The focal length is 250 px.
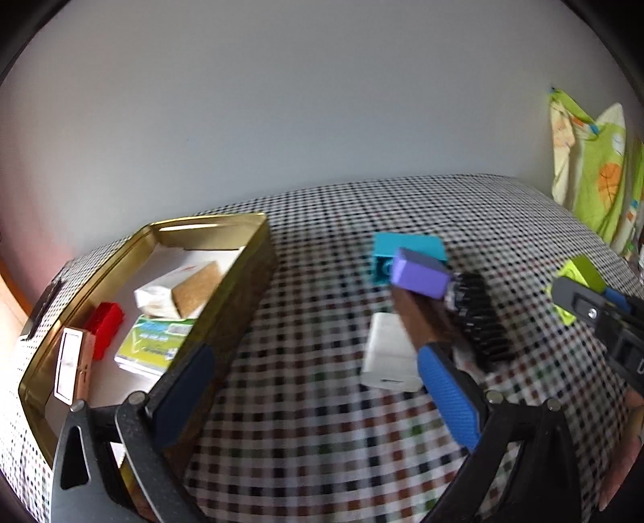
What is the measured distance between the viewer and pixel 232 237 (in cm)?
22.9

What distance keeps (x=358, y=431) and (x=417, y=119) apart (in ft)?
1.418

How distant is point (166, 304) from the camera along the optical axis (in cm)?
12.8

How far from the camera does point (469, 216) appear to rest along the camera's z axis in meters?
0.274

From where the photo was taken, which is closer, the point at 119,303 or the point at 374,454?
the point at 374,454

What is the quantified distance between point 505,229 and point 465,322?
0.751 feet

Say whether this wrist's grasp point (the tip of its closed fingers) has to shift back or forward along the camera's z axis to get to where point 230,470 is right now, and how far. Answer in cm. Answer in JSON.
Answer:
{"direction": "back", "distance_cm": 4.0}

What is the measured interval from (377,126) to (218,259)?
0.319 metres

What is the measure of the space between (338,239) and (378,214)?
0.249 ft

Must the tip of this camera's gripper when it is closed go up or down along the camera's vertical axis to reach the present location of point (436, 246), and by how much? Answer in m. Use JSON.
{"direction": "up", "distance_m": 0.057}

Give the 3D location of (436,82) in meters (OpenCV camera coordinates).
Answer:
(0.201, -0.315, 0.275)

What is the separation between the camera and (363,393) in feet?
0.405

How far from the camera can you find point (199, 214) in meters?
0.368

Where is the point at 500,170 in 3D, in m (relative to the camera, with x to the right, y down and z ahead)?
(0.374, -0.207, 0.359)

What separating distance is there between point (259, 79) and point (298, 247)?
25.7 cm

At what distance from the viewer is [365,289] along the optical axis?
7.48 inches

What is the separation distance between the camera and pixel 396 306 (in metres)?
0.145

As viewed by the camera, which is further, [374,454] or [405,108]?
[405,108]

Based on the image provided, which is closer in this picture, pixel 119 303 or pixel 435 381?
pixel 435 381

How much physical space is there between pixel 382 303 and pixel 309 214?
0.174 m

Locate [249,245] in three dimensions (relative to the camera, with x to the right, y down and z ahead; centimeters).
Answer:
(-4.7, -2.0, 17.1)

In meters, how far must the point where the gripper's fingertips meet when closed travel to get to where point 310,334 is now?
0.032

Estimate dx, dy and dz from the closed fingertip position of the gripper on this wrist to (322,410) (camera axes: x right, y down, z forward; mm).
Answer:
(4, 40, -13)

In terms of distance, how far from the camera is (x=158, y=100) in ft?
0.808

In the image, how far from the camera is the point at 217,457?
0.097 metres

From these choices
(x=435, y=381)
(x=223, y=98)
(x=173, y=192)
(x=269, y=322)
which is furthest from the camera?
(x=173, y=192)

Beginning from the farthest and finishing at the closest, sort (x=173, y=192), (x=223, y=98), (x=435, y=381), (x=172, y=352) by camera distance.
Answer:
1. (x=173, y=192)
2. (x=223, y=98)
3. (x=172, y=352)
4. (x=435, y=381)
